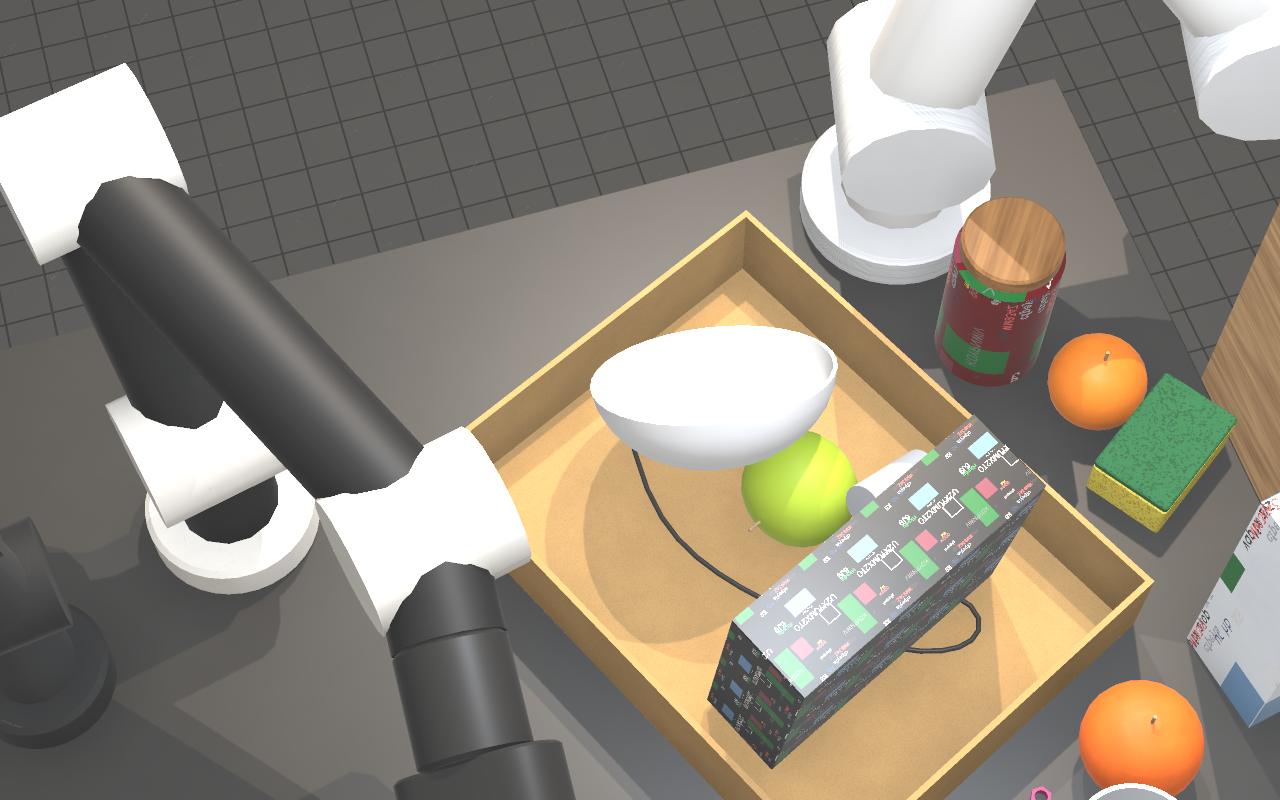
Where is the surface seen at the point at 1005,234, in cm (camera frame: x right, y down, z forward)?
(25.3, -11.4, 156.2)

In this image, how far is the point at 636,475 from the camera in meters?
1.637

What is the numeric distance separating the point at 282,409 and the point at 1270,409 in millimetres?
1276

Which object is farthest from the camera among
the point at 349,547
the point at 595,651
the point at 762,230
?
the point at 762,230

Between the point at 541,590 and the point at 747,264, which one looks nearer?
the point at 541,590

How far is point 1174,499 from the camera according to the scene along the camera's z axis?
158.4 centimetres

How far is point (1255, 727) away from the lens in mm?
1547

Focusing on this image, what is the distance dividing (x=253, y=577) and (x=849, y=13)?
583 mm

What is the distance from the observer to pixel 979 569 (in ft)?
4.986

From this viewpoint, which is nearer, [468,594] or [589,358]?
[468,594]

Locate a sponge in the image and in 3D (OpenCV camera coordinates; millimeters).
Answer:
[1161, 452], at (370, 37, 1601)

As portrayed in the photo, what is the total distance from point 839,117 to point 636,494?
307mm

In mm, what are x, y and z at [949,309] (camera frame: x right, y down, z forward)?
(222, -65, 1619)

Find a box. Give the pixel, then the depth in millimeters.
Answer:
(871, 590), 1404 millimeters

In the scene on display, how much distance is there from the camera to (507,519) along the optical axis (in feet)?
4.355

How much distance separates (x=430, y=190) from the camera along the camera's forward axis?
109.69 inches

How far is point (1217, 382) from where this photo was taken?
240.1 centimetres

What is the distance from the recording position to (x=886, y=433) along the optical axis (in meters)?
1.652

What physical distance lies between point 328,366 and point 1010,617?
20.99 inches
